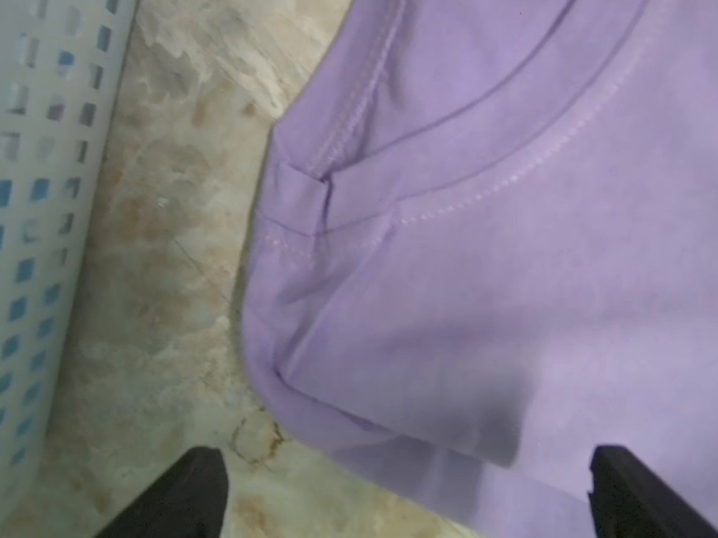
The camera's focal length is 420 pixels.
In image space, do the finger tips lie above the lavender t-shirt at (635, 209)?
no
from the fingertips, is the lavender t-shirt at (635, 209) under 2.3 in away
no
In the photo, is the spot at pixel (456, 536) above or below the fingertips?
below
